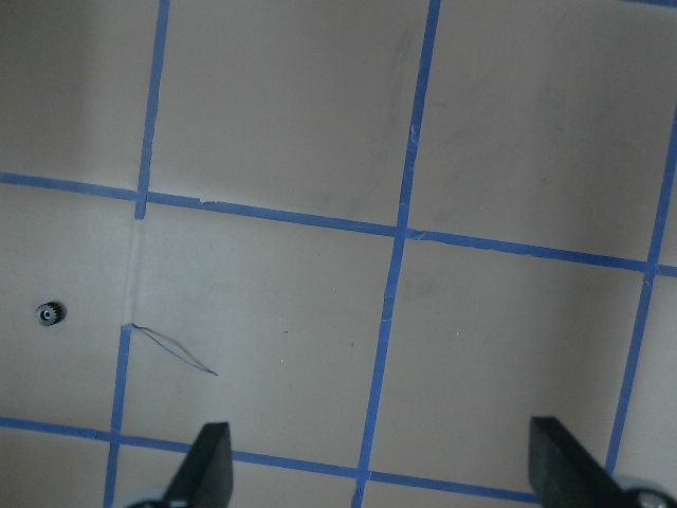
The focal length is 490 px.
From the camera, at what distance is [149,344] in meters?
0.477

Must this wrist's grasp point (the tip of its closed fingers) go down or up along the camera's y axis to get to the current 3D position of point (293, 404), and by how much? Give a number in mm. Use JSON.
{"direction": "down", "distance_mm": 89}

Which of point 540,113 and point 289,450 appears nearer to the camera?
point 540,113

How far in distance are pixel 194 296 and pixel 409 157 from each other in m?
0.244

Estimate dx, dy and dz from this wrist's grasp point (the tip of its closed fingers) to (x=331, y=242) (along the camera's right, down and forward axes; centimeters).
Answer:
(-2.0, -6.8, 30.5)

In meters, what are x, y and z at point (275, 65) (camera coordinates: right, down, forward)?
(-0.060, -0.173, 0.451)

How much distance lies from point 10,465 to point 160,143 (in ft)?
1.168

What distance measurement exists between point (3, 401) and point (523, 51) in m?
0.600

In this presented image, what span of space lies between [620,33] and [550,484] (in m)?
0.455

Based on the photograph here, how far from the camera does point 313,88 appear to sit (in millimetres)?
453

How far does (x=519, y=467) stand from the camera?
1.581 feet

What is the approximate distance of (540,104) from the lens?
45.1 cm

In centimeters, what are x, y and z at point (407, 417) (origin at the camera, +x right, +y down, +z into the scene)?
(6.5, 15.9, 47.9)

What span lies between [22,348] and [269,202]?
28.2 cm

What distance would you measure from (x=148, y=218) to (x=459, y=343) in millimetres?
319

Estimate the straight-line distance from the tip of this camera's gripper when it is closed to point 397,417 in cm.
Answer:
33.8

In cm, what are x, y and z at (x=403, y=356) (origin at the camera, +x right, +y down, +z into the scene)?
(6.0, 9.8, 47.4)

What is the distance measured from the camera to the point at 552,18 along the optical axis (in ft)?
1.457

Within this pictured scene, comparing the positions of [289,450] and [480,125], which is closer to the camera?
[480,125]

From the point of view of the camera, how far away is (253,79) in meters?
0.453

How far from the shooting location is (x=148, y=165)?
0.461 m

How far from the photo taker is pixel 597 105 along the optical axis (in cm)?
45.1

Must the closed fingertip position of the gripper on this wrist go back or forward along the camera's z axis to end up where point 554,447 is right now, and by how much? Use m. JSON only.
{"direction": "back", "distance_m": 0.032}

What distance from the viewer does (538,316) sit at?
0.469 meters
